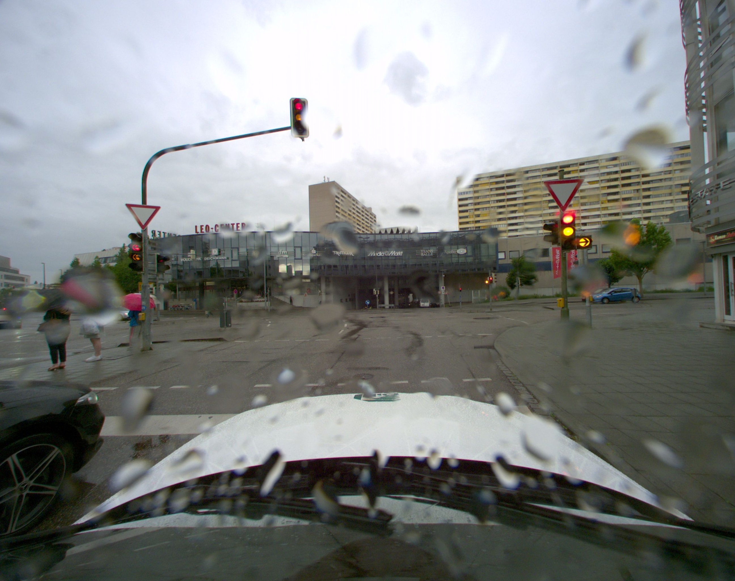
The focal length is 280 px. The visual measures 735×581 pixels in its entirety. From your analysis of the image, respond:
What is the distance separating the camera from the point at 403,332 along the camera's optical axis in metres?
10.8

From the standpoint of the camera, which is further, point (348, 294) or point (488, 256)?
point (348, 294)

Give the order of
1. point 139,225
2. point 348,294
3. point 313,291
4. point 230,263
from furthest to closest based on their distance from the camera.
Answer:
1. point 348,294
2. point 313,291
3. point 230,263
4. point 139,225

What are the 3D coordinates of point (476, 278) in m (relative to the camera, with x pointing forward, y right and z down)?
(53.26, 20.06, -2.06)

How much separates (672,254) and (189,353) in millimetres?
44997

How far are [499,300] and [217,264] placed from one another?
4188 centimetres

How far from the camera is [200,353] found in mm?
7458

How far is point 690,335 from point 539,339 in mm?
3878

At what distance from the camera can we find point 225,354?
737cm

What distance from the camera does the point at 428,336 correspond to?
9382 millimetres

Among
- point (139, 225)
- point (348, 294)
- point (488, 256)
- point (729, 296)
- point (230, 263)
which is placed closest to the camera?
point (139, 225)

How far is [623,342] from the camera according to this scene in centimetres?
695

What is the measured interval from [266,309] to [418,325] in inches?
1363

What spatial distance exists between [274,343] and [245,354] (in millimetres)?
1836

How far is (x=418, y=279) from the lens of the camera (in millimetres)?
56854

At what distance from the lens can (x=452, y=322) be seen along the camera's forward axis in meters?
13.7

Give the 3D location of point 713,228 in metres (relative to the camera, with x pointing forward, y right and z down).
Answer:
(8.88, 11.02, -1.92)

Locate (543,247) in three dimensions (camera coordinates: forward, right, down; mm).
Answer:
(49629, 30888, -7406)

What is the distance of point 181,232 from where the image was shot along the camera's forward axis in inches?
334

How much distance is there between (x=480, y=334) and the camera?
9551mm

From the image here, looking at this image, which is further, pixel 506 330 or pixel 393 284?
pixel 393 284

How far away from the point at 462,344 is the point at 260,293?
47.0 meters

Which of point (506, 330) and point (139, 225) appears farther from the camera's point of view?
point (506, 330)
